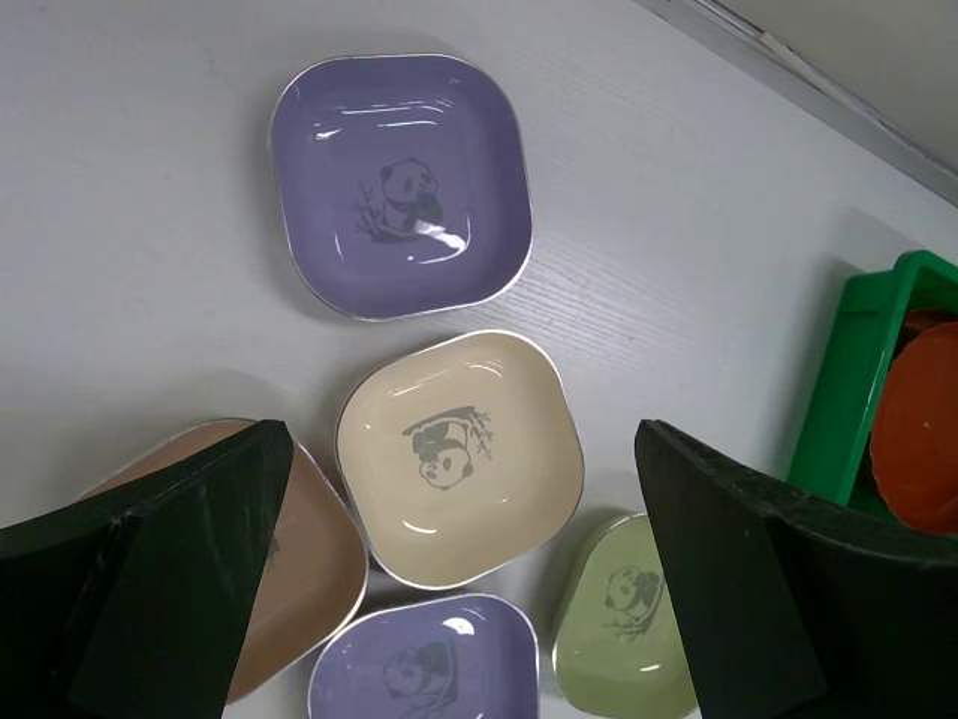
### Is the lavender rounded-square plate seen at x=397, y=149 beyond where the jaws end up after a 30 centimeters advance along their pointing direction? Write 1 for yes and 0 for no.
0

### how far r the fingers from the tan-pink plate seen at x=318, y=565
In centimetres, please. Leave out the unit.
24.6

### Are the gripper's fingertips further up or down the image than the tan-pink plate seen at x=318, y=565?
up

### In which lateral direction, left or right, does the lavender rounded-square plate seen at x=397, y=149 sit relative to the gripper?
left

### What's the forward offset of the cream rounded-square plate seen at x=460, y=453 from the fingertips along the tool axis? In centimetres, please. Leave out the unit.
11.6

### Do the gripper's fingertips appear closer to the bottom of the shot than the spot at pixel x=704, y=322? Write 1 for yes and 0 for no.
1

